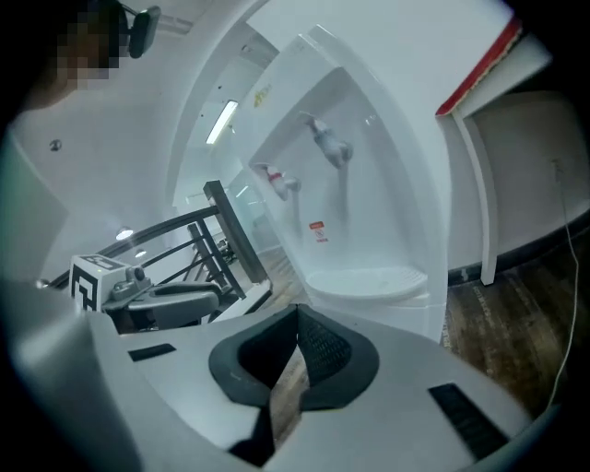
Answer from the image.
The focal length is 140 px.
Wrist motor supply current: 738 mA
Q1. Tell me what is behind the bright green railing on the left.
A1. The railing on the left is dark grey or black, not bright green.

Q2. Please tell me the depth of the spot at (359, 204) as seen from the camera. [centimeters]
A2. 19.9 centimeters.

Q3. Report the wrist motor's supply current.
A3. The wrist motor's supply current is 738 mA.

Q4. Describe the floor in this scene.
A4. brown wood-look planks

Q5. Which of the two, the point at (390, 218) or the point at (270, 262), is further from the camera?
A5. The point at (270, 262).

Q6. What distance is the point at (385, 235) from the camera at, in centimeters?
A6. 19.2 centimeters.

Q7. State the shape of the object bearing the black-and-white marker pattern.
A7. a cube

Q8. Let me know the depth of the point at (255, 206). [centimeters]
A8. 364.7 centimeters.

